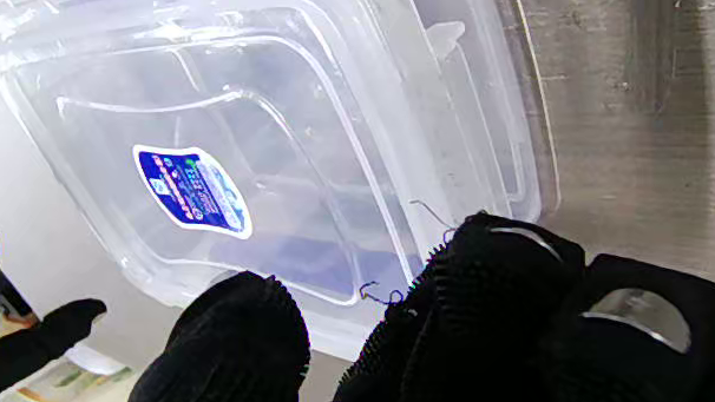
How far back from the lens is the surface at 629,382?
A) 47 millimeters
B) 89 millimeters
B)
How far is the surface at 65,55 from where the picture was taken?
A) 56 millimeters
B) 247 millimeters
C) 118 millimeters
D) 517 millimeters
B)
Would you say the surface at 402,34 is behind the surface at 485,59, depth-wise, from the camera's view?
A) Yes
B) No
B)
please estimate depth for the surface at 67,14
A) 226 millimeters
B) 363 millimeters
A)
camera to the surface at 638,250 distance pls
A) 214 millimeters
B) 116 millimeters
A)
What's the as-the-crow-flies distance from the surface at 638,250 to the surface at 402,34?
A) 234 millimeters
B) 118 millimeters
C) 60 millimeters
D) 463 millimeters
B)
